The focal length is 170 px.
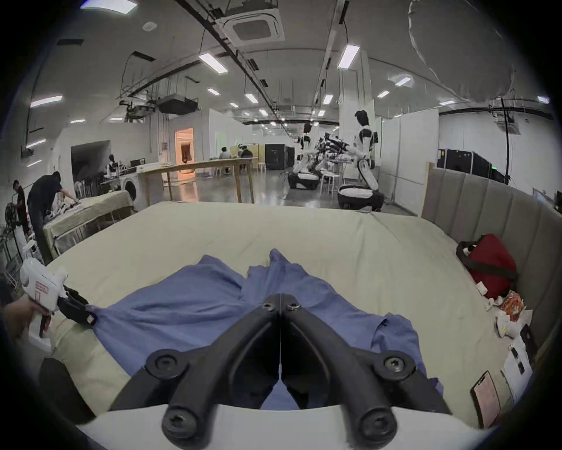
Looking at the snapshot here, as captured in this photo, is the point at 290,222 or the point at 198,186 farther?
the point at 198,186

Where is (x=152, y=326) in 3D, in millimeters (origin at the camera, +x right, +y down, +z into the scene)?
(-262, 205, 229)

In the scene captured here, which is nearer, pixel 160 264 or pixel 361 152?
pixel 160 264

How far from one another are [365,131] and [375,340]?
95.01 inches

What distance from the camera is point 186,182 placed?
5751 mm

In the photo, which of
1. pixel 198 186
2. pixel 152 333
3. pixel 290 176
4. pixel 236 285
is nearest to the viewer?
pixel 152 333

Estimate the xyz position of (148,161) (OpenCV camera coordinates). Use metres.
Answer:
(-6.169, -2.963, 5.756)

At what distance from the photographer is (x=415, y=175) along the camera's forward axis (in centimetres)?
207.9

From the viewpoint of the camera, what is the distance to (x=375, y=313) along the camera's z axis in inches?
11.45

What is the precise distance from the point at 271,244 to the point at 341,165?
3701 mm

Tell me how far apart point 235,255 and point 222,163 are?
153.6 cm

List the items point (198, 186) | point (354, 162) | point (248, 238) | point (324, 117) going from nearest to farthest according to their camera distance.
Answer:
point (248, 238) → point (354, 162) → point (198, 186) → point (324, 117)

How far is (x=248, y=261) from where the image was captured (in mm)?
477

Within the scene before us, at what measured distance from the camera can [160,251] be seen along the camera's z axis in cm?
49.6

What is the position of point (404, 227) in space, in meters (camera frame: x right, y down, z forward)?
(0.646, 0.010, 0.712)

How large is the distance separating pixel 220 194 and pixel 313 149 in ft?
7.757

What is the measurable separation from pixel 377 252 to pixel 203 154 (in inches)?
297.69

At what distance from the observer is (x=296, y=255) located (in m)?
0.514

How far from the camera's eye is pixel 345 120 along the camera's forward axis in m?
4.703

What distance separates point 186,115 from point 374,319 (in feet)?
28.368

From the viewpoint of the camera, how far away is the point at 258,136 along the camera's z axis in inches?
296.01

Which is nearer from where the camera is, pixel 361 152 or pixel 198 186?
pixel 361 152

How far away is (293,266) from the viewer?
42.7 centimetres
